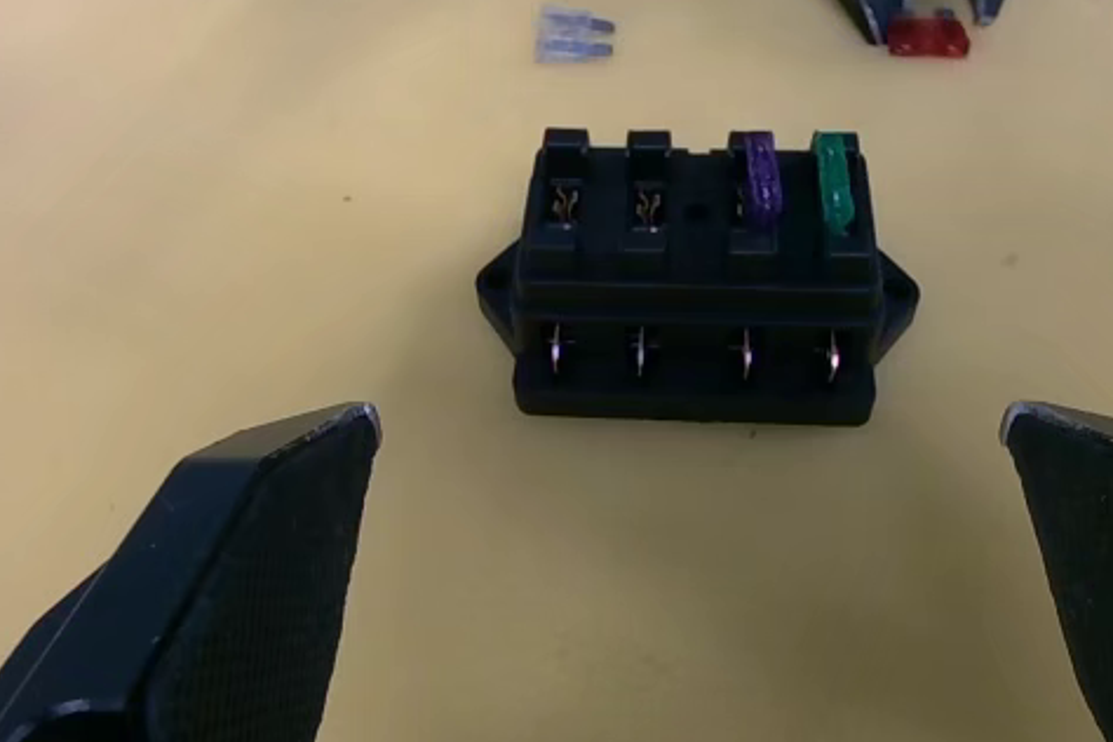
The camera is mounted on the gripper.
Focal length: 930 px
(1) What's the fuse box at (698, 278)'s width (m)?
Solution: 0.049
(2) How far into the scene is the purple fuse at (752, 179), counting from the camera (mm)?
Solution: 158
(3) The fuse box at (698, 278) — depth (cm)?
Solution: 15.5
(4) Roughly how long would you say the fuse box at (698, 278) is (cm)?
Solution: 8.5
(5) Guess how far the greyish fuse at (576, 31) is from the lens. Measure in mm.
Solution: 237
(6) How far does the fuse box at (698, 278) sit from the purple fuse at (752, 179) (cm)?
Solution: 1.9
